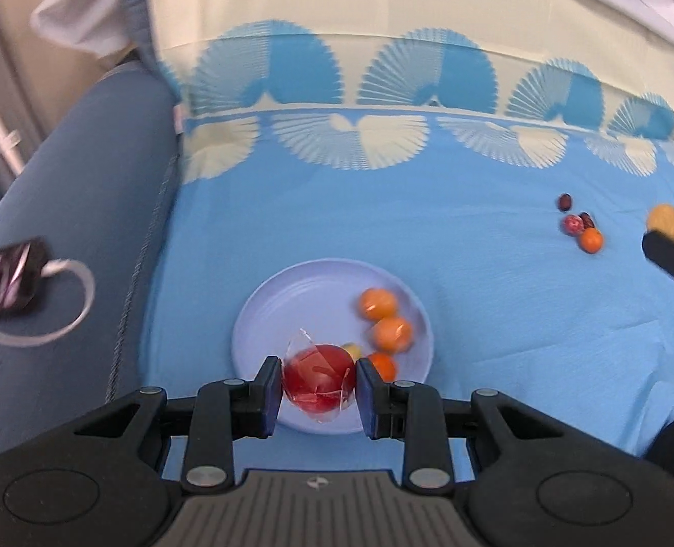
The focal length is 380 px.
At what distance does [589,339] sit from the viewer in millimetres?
385

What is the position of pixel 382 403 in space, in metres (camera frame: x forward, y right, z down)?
(0.102, 0.013, 0.037)

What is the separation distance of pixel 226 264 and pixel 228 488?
16.63 inches

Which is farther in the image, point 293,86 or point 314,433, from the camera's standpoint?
point 293,86

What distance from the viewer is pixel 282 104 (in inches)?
24.21

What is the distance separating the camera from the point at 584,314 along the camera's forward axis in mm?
408

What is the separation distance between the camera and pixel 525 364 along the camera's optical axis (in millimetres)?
371

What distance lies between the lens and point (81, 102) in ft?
1.514

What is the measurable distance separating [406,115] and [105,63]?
58.9 centimetres

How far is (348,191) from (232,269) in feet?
0.678

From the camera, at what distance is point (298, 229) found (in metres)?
0.499

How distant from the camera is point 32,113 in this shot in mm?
681

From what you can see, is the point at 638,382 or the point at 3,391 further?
the point at 638,382

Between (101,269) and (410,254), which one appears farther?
(410,254)

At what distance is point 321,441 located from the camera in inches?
12.81

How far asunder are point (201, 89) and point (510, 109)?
587mm

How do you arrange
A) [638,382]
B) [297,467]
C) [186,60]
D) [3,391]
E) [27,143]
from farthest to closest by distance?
[27,143]
[186,60]
[638,382]
[297,467]
[3,391]

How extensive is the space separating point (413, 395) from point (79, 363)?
301mm

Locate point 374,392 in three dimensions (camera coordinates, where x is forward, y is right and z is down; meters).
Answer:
(0.108, 0.011, 0.035)

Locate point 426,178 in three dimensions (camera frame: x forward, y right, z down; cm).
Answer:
(56.3, 13.8, -14.6)

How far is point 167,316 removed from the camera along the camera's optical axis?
15.84 inches

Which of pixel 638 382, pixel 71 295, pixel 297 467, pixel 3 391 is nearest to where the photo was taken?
pixel 3 391

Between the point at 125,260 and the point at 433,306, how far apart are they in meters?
0.354
